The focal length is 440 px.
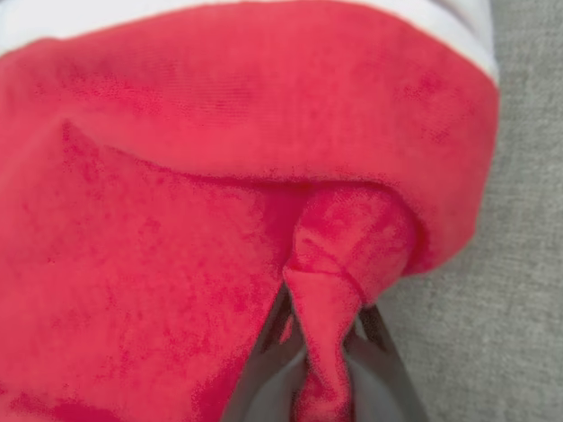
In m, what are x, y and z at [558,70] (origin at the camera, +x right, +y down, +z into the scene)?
(0.066, -0.034, 0.105)

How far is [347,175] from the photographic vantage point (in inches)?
3.35

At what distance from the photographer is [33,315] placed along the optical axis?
0.419 ft

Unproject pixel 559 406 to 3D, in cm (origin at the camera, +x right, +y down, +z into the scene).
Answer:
(5.5, 3.9, 8.1)

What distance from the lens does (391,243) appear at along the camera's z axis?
86 mm

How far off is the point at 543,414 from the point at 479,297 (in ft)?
0.086

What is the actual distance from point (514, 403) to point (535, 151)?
56mm

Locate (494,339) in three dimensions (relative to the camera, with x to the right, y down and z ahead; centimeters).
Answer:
(4.6, 2.8, 9.1)

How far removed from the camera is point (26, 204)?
126 mm

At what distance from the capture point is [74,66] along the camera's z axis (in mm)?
118

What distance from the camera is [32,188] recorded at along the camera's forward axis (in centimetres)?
12.5

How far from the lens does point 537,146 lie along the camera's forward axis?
0.329 ft

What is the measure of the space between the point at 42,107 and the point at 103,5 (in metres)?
0.033

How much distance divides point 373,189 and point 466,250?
31 mm

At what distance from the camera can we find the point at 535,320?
0.290 feet

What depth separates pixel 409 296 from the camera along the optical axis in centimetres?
10.2
